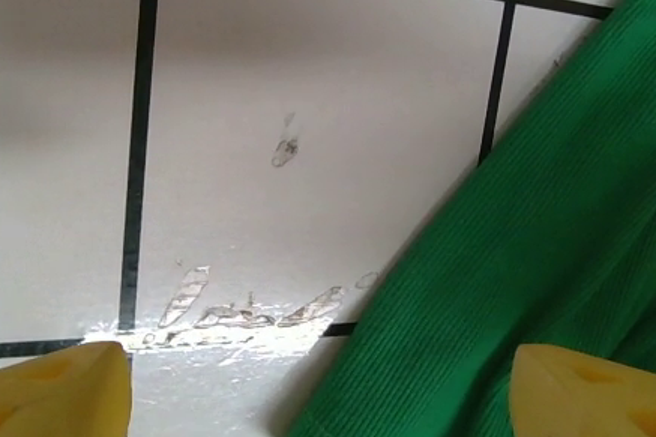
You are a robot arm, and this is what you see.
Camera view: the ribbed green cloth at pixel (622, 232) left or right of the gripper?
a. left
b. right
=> b
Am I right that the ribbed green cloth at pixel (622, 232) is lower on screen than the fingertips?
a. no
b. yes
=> a
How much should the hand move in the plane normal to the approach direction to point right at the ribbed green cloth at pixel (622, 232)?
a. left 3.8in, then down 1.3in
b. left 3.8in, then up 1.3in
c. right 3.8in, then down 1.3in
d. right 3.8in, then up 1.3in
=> c
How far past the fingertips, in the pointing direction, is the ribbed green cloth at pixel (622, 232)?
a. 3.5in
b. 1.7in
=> a
